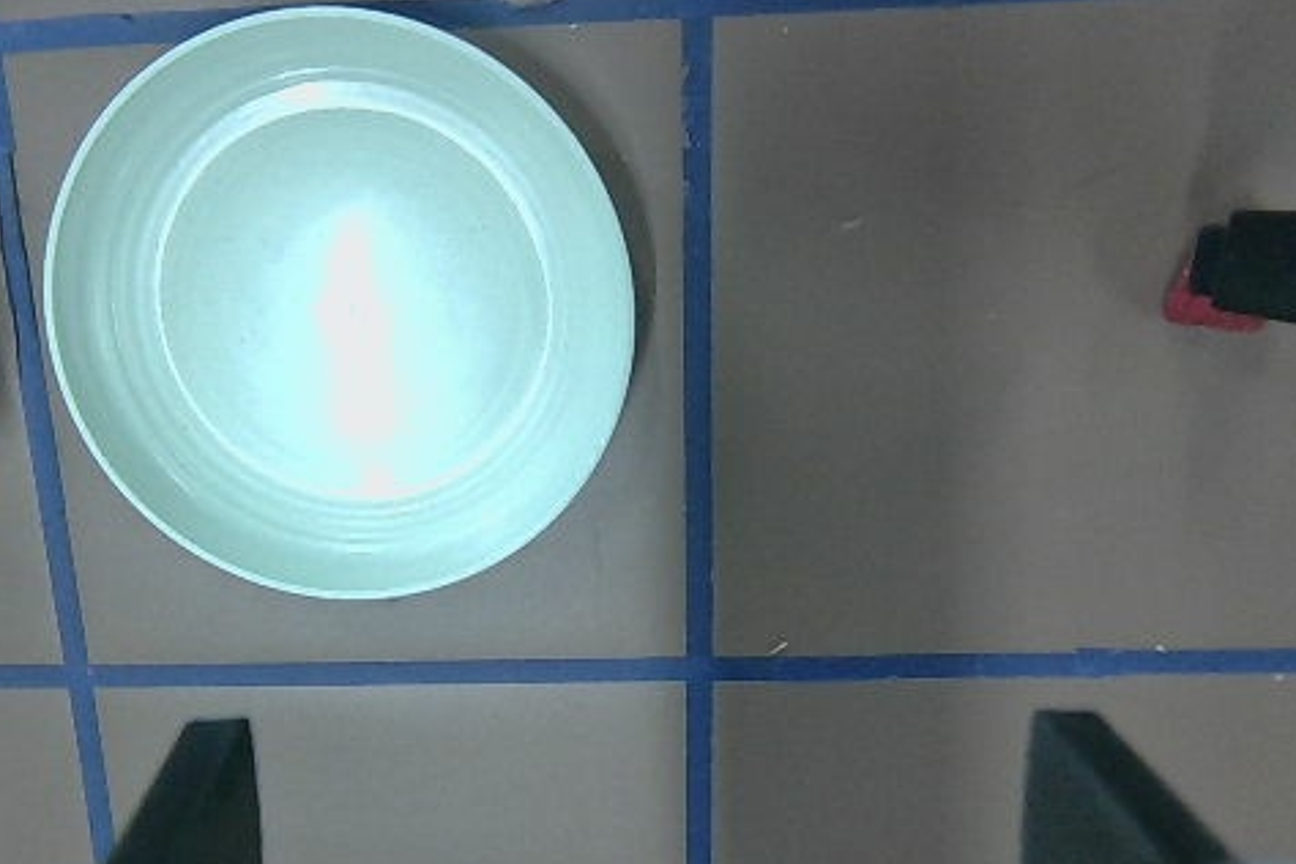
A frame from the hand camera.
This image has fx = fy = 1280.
the mint plate breadth ... 20 centimetres
